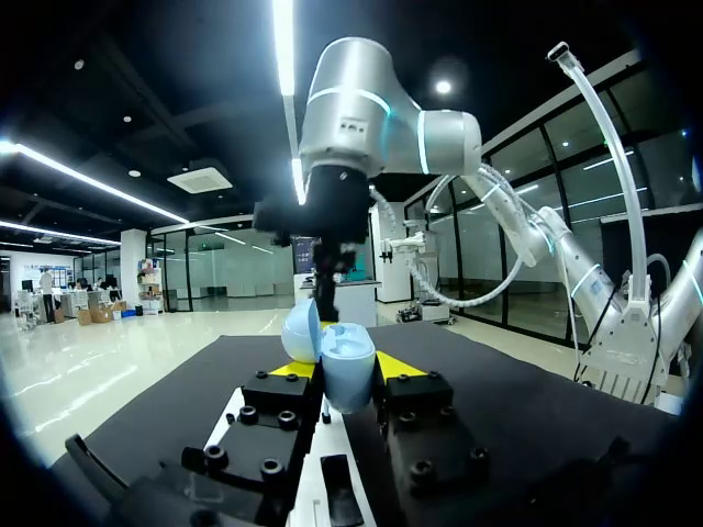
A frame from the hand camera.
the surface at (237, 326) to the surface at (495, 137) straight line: 181.7 in
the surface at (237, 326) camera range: 129.6 in
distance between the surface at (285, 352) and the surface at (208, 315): 185.8 in
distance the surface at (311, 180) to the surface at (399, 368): 7.2 in
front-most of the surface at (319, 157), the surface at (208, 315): the surface at (319, 157)
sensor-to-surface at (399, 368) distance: 3.7 in
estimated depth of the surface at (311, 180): 8.2 in
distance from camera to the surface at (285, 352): 20.6 in
